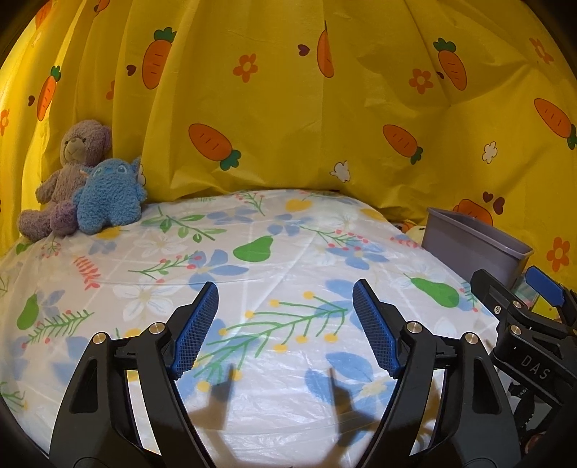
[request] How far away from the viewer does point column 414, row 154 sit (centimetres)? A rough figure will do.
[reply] Point column 414, row 154 sits about 59 centimetres away.
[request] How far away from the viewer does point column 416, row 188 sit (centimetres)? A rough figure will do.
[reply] Point column 416, row 188 sits about 64 centimetres away.
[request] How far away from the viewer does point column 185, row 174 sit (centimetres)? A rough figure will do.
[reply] Point column 185, row 174 sits about 50 centimetres away.
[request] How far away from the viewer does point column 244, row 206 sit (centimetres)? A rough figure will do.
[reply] Point column 244, row 206 sits about 51 centimetres away.
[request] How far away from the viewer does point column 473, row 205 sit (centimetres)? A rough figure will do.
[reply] Point column 473, row 205 sits about 47 centimetres away.
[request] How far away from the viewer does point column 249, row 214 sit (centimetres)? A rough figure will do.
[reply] Point column 249, row 214 sits about 48 centimetres away.
